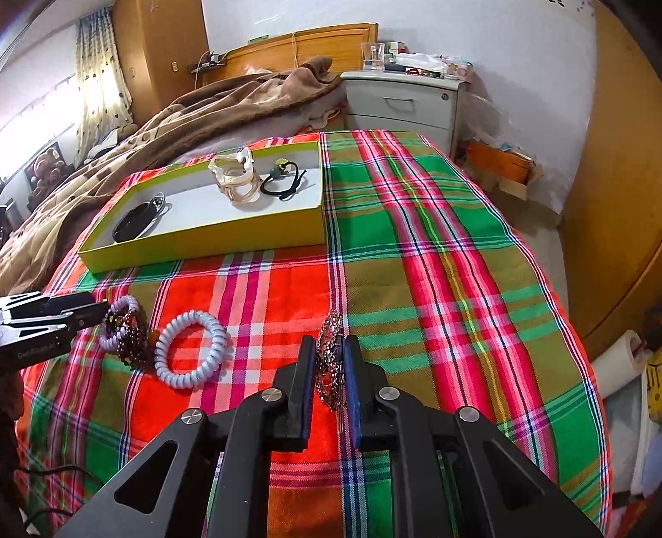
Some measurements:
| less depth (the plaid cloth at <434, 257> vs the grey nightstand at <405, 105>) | the plaid cloth |
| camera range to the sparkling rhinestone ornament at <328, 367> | 11.1 centimeters |
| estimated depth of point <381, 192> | 25.0 centimeters |
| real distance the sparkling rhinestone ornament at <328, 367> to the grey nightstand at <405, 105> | 87.7 centimeters |
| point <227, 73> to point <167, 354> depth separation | 123.9 centimeters |
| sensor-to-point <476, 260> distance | 17.9 centimeters |
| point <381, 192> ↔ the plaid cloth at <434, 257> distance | 9.9 centimeters |
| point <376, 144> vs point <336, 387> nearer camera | point <336, 387> |
